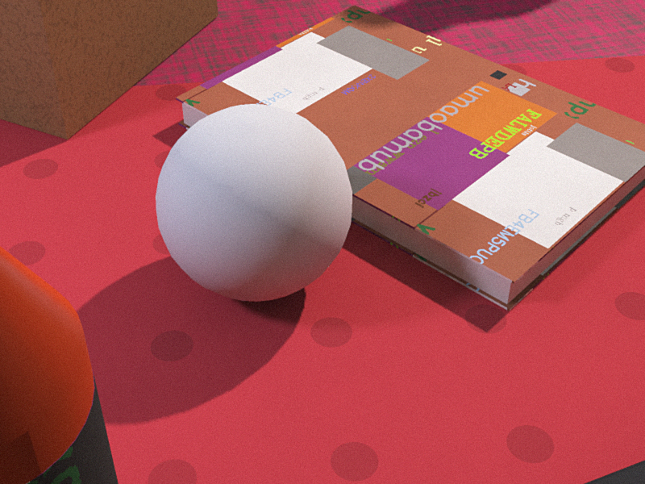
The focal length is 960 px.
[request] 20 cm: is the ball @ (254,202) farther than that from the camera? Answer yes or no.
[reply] yes
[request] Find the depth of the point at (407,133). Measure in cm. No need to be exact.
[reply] Its depth is about 39 cm.
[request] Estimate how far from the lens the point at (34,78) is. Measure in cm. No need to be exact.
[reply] 40 cm.
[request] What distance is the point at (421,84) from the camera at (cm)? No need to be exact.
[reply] The camera is 42 cm from the point at (421,84).
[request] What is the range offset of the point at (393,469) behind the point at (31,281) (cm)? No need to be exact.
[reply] The point at (393,469) is 10 cm farther back.
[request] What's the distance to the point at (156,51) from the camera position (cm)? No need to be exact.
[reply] I'd estimate 46 cm.
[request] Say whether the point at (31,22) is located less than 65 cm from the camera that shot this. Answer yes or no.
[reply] yes
